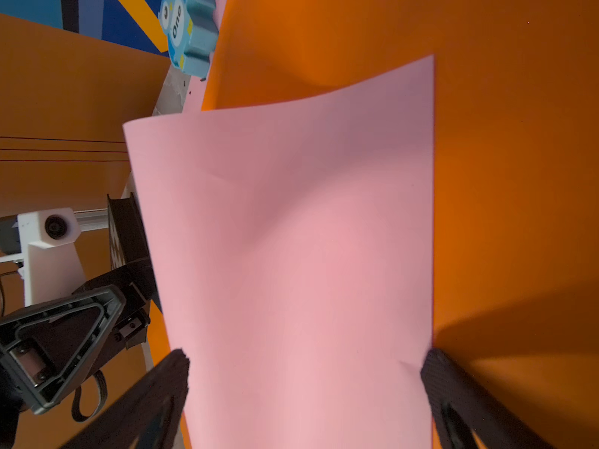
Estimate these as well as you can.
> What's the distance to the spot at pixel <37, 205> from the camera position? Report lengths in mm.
564 mm.
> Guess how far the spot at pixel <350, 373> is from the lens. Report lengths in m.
0.122 m.
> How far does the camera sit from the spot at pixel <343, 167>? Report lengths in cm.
10.9 cm.
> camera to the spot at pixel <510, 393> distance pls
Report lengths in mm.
83 mm.
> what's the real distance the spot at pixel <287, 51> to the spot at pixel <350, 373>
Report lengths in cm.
15.4 cm.
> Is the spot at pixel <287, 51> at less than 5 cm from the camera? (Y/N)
N.
